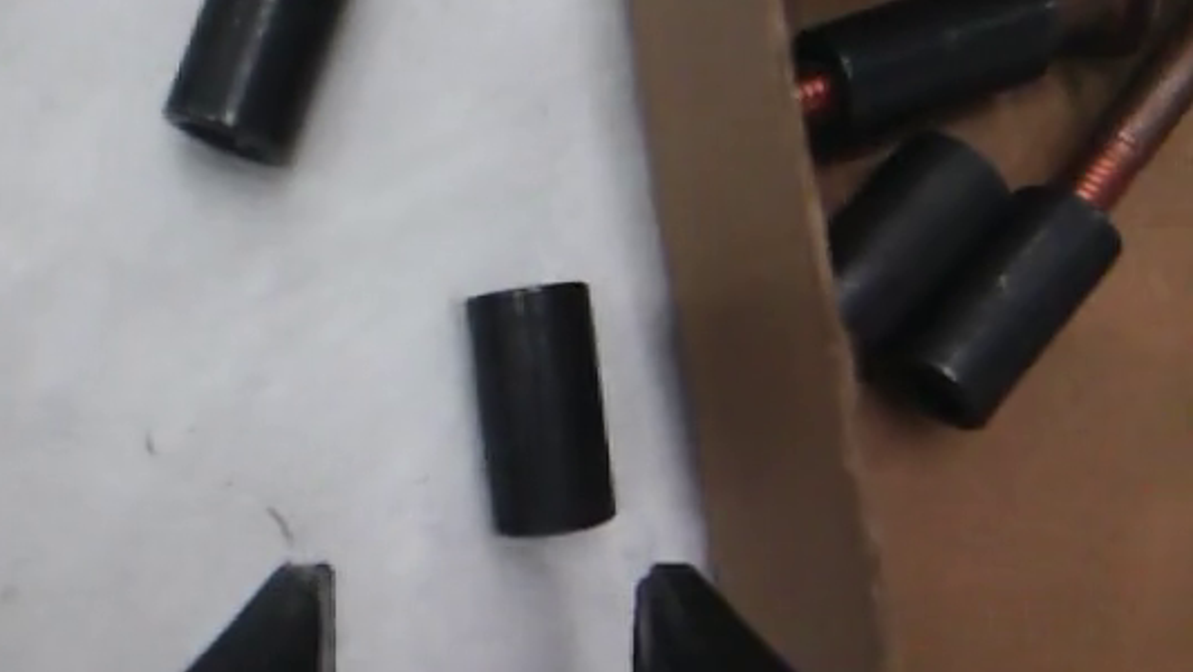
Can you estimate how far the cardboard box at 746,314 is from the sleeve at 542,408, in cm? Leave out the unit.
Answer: 3.0
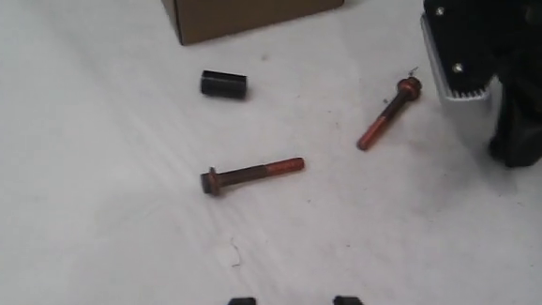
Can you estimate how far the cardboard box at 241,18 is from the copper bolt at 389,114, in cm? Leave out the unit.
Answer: 14.4
